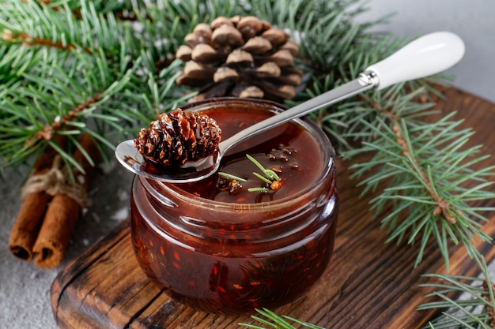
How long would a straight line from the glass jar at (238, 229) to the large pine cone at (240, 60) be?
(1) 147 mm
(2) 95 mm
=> (2)
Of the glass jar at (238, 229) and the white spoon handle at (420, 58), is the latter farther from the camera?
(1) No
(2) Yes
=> (2)
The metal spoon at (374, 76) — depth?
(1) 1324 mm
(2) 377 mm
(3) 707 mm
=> (2)
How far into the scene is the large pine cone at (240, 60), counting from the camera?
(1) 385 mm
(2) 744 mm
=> (1)
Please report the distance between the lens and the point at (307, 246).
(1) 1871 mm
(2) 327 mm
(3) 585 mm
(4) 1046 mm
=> (2)
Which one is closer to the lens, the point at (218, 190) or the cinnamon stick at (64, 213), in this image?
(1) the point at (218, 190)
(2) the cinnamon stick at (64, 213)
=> (1)
